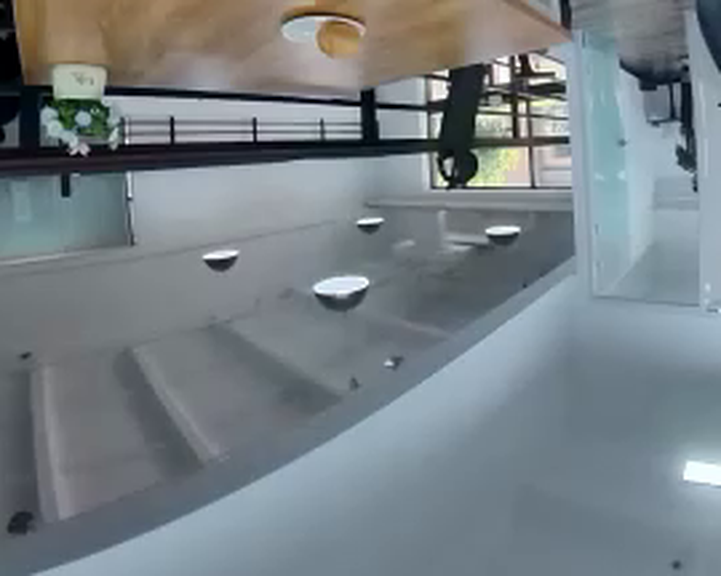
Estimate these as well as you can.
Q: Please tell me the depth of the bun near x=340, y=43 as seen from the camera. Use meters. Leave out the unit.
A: 0.63
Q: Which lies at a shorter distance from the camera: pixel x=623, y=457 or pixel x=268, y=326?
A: pixel x=623, y=457
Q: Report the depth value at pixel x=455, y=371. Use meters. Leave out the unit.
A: 2.31
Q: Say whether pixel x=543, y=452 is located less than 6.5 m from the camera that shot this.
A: yep
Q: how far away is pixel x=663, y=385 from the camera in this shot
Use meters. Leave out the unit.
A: 2.78
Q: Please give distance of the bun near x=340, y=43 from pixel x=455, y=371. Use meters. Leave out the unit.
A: 1.98
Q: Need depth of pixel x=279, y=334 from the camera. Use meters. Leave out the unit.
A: 5.53
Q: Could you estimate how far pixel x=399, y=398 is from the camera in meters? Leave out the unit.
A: 2.04
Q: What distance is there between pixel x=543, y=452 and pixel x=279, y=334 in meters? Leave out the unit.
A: 3.50
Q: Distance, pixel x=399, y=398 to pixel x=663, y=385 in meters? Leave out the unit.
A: 2.34
